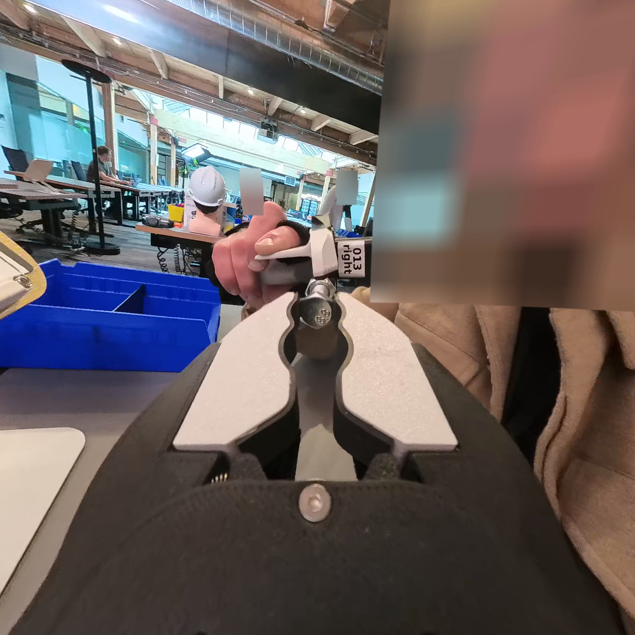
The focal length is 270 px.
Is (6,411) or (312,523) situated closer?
(312,523)

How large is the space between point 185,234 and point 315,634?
177.3 cm

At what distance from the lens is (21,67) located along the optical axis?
4676 millimetres

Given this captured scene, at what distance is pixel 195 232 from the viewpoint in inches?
64.70

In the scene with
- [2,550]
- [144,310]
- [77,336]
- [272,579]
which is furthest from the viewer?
[144,310]

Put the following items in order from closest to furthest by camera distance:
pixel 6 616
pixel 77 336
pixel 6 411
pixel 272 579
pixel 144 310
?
pixel 272 579 → pixel 6 616 → pixel 6 411 → pixel 77 336 → pixel 144 310

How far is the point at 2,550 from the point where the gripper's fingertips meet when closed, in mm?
300

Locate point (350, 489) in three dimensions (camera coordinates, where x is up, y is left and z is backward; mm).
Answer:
(-33, -6, -51)

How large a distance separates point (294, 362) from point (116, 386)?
0.282m

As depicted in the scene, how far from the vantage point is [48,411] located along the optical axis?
31.5 centimetres

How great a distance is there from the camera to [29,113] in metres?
4.889

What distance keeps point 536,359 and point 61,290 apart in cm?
74.5

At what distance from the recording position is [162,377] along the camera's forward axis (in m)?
0.410

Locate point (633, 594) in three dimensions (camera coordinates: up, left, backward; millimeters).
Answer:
(-167, -191, -161)

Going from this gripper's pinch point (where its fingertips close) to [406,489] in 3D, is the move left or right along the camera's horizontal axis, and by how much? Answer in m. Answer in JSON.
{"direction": "right", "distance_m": 0.017}

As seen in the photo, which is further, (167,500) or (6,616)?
(6,616)

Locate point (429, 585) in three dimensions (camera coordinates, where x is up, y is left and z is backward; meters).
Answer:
(-0.040, -0.017, -0.040)

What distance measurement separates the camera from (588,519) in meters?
0.197

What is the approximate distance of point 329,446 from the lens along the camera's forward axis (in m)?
0.354

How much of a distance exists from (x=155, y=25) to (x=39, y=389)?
4.553m

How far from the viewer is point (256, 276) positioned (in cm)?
24.0

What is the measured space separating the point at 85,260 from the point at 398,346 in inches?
160.38

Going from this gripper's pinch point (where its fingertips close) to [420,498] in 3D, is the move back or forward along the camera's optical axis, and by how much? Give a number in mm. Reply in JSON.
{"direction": "back", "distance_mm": 93}

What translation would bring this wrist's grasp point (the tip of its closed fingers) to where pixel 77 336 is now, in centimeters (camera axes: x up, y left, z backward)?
(-3.7, 32.5, -21.8)

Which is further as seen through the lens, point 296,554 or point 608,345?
point 608,345

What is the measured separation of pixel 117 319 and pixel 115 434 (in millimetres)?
146

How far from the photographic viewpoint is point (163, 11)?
2973 mm
